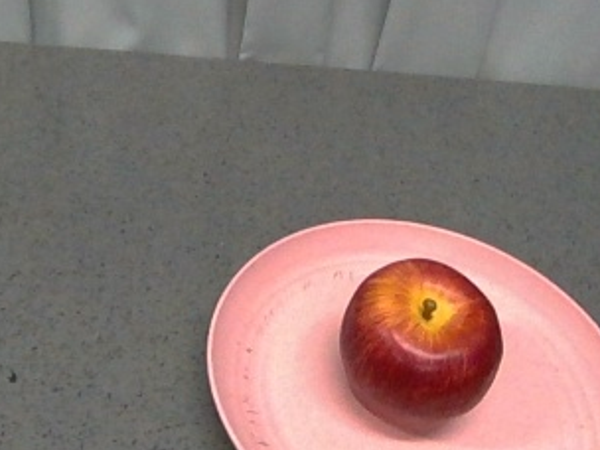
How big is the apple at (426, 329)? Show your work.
Physical size ≈ 8.2 cm
Edge pixels: (383, 417), (456, 270)
Apparent size = √((456 - 383)² + (417 - 270)²) = 164 px
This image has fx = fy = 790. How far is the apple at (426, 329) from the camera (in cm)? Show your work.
Depth = focal length · physical size / apparent size = 790 · 8.2 / 164 = 39.5 cm
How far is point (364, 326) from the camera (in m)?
0.388
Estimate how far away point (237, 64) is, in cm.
74.3
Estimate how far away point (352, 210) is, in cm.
57.0
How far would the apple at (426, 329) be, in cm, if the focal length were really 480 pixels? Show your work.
Depth = focal length · physical size / apparent size = 480 · 8.2 / 164 = 24.0 cm
